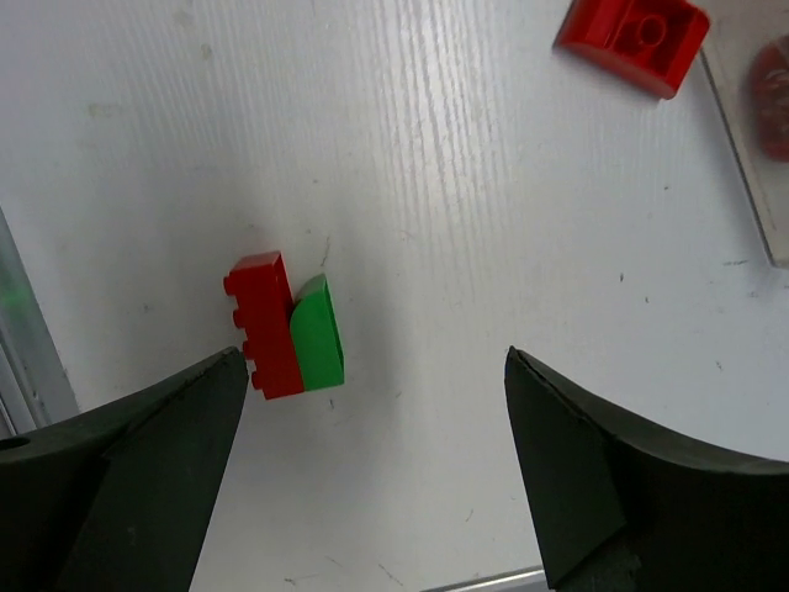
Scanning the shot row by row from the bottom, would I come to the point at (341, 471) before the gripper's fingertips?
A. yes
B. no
A
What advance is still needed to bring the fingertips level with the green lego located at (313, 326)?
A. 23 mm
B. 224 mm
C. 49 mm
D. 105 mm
C
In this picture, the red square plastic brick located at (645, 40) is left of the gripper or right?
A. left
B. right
B
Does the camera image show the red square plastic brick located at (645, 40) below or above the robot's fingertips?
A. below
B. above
B
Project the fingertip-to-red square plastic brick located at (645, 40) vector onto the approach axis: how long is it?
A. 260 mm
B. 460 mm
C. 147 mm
C
